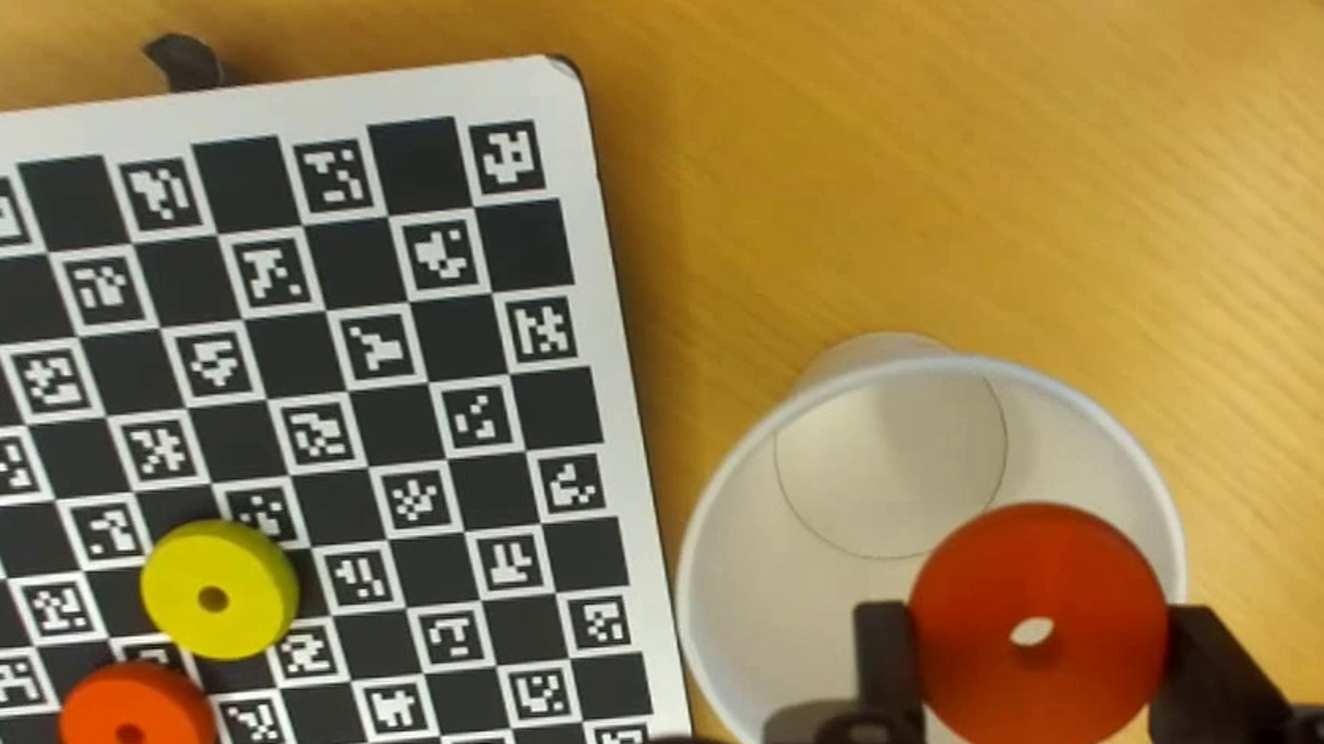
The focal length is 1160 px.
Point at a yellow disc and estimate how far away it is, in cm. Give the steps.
Location: (257, 586)
Edges: (139, 590), (299, 590)
Span in pixels = 299 - 139 = 160 px
Real span ~ 3.8 cm
Depth = focal length * real span / span in pixels = 1160 * 3.8 / 160 = 27.6 cm
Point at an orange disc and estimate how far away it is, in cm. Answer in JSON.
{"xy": [1097, 627], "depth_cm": 15.6}
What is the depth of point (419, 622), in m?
0.31
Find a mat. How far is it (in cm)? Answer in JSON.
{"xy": [475, 421], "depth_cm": 28.8}
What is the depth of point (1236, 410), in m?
0.31
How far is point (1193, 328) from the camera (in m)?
0.30
